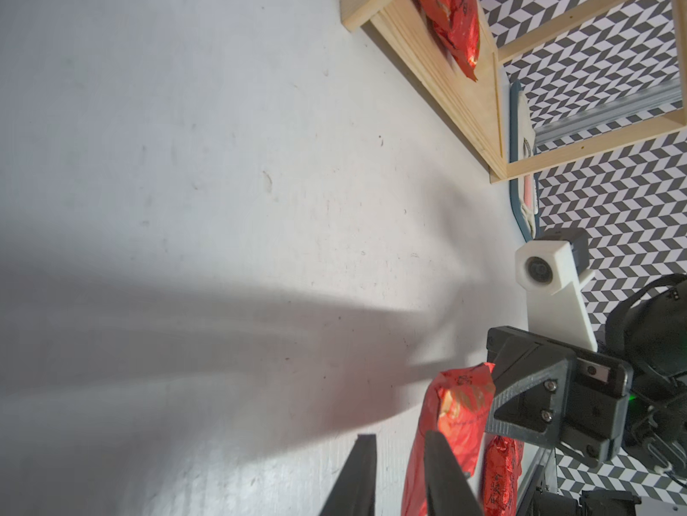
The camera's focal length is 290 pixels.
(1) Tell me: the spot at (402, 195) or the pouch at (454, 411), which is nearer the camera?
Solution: the pouch at (454, 411)
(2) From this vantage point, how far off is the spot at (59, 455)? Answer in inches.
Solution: approximately 3.2 in
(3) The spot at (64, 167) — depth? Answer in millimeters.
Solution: approximately 91 mm
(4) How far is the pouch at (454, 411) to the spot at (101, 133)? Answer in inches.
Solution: approximately 5.8 in
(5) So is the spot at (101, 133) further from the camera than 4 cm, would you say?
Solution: yes
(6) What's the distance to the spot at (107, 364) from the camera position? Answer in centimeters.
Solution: approximately 9.1 cm
